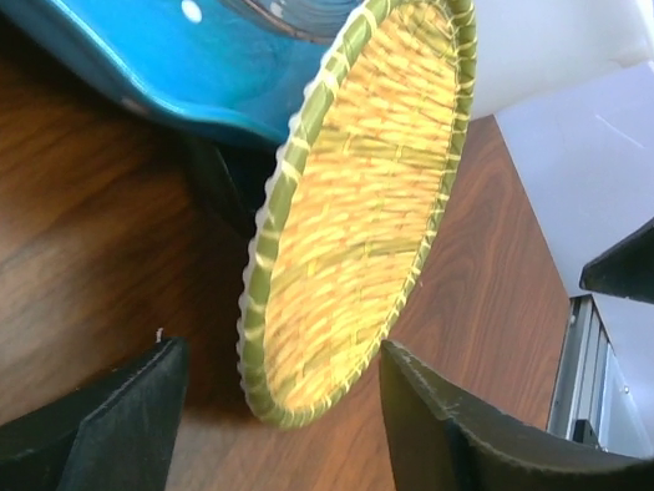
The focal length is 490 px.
Question: The surface at 430,318 and the surface at 492,279: which of them is farther from the lens?
Answer: surface at 492,279

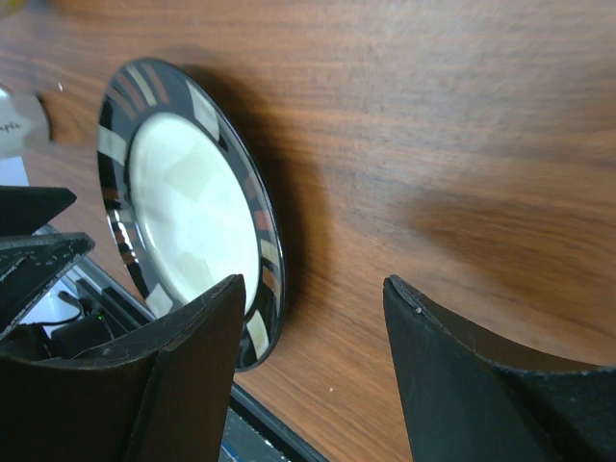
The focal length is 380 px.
Question: The surface at 499,181 and the surface at 348,82: which of them is farther from the lens?
Answer: surface at 348,82

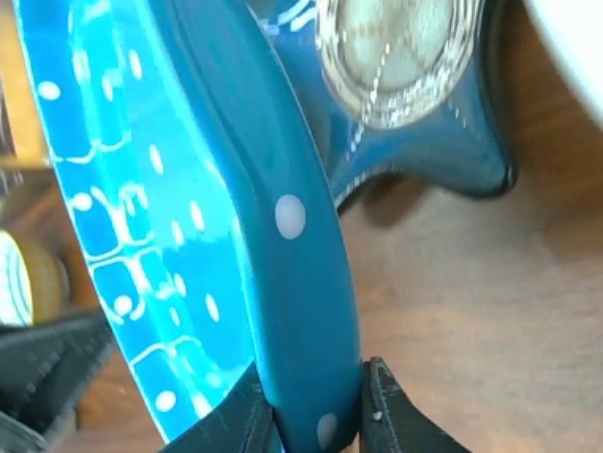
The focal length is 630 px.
Question: The surface at 277,13 and the surface at 185,179: which of them is farther from the lens?
Answer: surface at 277,13

